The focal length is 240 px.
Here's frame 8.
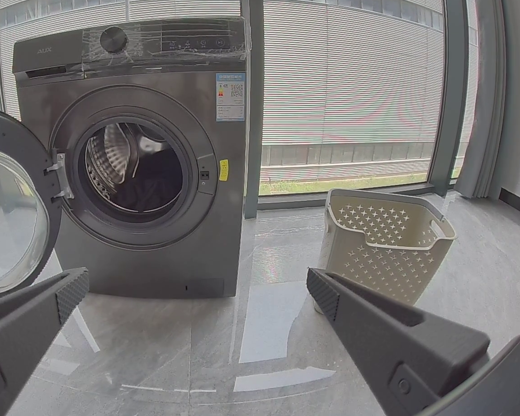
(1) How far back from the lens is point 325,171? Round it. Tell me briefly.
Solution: Looking through the camera, point 325,171 is about 57 in away.
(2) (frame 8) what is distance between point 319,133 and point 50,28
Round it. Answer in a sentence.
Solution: Taking depth into account, point 319,133 and point 50,28 are 61 in apart.
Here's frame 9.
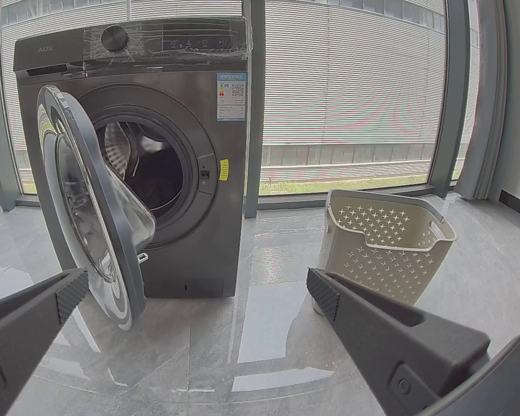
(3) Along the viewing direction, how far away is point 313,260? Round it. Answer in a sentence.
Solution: The estimated depth of point 313,260 from the camera is 41 in.
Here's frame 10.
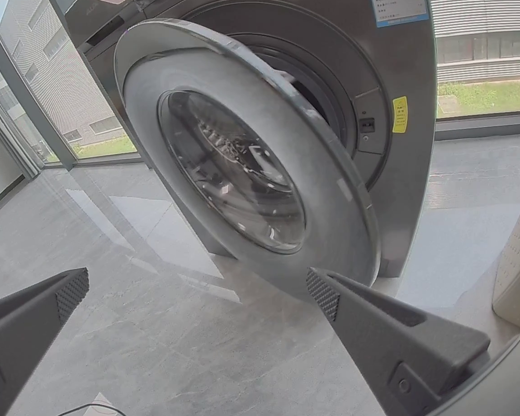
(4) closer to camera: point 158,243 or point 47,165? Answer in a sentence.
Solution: In this photo, of point 158,243 and point 47,165, the one closer to the camera is point 158,243.
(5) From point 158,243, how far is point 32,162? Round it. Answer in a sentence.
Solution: The segment joining point 158,243 and point 32,162 has a length of 117 in.
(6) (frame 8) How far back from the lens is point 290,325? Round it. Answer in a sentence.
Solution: Seen from the camera, point 290,325 lies at a depth of 29 in.
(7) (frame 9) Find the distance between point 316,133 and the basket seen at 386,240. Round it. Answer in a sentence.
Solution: Measured in 3D, the distance from point 316,133 to the basket seen at 386,240 is 26 in.
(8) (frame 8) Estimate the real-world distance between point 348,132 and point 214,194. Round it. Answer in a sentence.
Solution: The real-world distance between point 348,132 and point 214,194 is approximately 41 in.
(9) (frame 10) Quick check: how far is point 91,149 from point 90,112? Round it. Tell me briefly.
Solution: The Euclidean distance from point 91,149 to point 90,112 measures 21 in.
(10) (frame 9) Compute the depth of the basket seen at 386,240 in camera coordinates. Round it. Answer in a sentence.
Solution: Seen from the camera, the basket seen at 386,240 lies at a depth of 34 in.
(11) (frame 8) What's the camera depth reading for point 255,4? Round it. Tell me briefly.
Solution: Measured from the camera, point 255,4 is 30 in away.
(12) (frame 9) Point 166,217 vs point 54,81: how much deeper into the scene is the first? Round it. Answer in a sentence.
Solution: Relative to the camera, point 166,217 is deeper than point 54,81 by 10 in.
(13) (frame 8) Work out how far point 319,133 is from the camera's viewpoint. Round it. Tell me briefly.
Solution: The camera sees point 319,133 at a depth of 50 in.
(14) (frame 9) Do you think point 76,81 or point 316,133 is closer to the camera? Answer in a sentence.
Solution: Between point 76,81 and point 316,133, the one more in the foreground is point 76,81.
